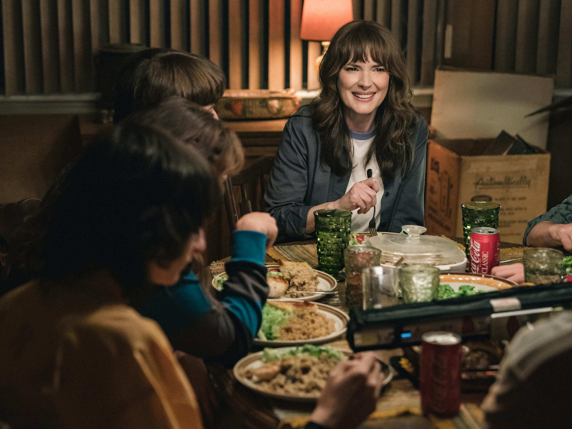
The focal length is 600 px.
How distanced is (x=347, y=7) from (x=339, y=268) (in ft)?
7.36

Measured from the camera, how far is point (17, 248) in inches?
47.7

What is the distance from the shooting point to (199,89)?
1.66 metres

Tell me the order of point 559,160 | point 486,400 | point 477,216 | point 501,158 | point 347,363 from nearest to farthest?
1. point 486,400
2. point 347,363
3. point 477,216
4. point 501,158
5. point 559,160

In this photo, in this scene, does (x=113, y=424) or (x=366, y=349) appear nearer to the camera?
(x=113, y=424)

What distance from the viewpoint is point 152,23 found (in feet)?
12.3

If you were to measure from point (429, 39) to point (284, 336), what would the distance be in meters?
3.26

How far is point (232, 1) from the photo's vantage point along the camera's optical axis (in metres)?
3.78

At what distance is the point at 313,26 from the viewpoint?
3.47 meters

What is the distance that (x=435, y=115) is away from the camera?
3.92 m

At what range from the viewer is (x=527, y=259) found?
1.42 metres

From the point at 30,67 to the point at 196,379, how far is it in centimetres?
296

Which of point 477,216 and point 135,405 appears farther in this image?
point 477,216

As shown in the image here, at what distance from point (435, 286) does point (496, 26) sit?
322 cm

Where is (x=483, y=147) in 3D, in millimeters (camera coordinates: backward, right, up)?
(-3691, 1219, 414)

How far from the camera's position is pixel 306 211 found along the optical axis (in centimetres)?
207

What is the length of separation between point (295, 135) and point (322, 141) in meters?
0.11

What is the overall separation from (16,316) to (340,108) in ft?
5.48

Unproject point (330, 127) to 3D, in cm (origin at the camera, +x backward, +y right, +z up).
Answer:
(-228, 17, 33)

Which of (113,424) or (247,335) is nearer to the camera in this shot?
(113,424)

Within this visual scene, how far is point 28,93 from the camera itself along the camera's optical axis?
3.74m

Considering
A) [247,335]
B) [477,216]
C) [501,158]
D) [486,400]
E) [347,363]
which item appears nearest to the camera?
[486,400]

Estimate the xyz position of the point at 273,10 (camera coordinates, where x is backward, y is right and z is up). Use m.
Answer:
(-3.82, -0.08, 1.30)
